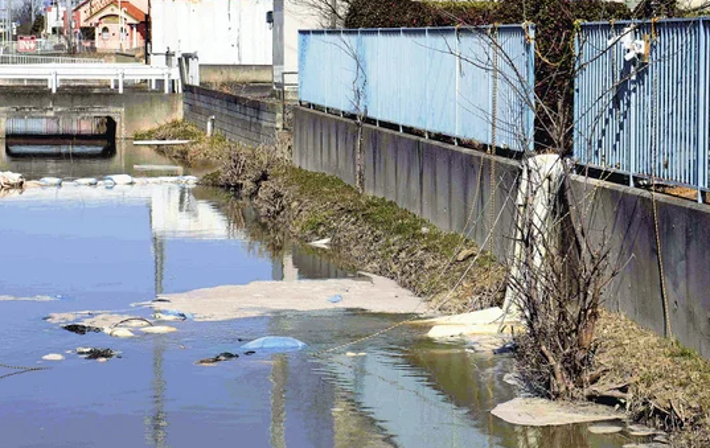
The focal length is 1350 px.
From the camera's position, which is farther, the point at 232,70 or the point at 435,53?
the point at 232,70

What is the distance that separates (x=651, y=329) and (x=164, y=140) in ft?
96.6

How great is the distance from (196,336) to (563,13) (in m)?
4.88

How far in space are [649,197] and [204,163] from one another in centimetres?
2354

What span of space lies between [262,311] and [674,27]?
557 centimetres

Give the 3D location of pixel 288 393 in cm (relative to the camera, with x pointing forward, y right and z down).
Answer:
(1067, -52, 134)

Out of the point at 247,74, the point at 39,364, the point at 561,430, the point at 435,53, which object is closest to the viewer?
the point at 561,430

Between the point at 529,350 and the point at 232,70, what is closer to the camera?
the point at 529,350

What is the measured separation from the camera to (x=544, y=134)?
14221mm

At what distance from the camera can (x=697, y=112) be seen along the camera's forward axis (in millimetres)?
10035

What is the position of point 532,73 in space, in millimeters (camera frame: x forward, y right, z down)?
(13869, 1815, -1545)

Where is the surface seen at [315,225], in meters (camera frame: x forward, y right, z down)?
(19.91, -0.59, 0.02)

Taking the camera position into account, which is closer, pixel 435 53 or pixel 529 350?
pixel 529 350

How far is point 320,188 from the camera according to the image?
21.8 meters

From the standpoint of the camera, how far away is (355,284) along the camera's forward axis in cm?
1553

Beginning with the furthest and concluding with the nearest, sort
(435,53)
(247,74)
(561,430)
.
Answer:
(247,74) > (435,53) > (561,430)

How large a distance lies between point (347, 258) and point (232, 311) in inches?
144

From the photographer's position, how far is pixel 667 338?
10.1 meters

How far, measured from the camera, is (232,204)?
2482cm

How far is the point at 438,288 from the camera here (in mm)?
14227

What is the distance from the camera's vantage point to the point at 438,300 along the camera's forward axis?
1388cm

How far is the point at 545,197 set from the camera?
1205cm

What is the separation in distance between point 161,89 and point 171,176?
13.6m
